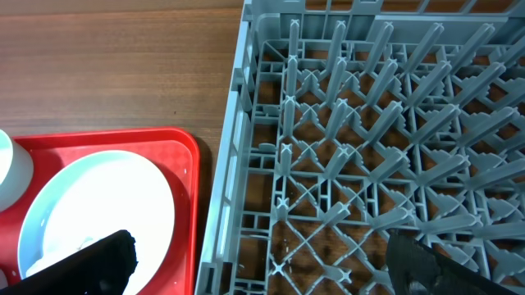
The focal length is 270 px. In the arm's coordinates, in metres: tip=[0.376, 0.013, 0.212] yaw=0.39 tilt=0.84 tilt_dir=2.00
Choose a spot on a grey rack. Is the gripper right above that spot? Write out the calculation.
Grey rack: pixel (369, 165)
Where the gripper would land: (269, 255)
Error right in the image: about 0.122 m
Error up in the image: about 0.104 m
Image right, in the arm's axes = (cos(yaw), sin(yaw)) = (cos(0.39), sin(0.39)) = (0.925, 0.380)
Image up, in the arm's axes = (-sin(yaw), cos(yaw)) = (-0.380, 0.925)
Move = error right * image right + error up * image up = 0.122 * (0.925, 0.380) + 0.104 * (-0.380, 0.925) = (0.073, 0.143) m
Target = tip + move = (0.376, 0.013) + (0.073, 0.143) = (0.449, 0.156) m
Length of the move = sqrt(0.073^2 + 0.143^2) = 0.161 m
Lined up (within 0.02 m)? 0.161 >= 0.02, so no
